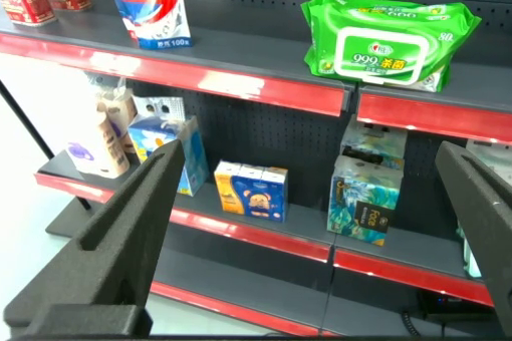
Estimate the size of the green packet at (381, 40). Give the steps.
Real size ~ 18.6 cm
Edges: (312, 34), (456, 48)
Size in the image = sqrt((456 - 312)**2 + (48 - 34)**2) = 145 px
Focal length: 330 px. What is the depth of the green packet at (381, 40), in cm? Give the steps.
Depth = focal length * real size / size in the image = 330 * 18.6 / 145 = 42.3 cm
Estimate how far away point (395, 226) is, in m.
0.78
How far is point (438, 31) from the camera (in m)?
0.41
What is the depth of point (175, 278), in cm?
101.1
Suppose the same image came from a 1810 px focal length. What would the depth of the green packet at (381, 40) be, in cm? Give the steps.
Depth = focal length * real size / size in the image = 1810 * 18.6 / 145 = 232.2 cm
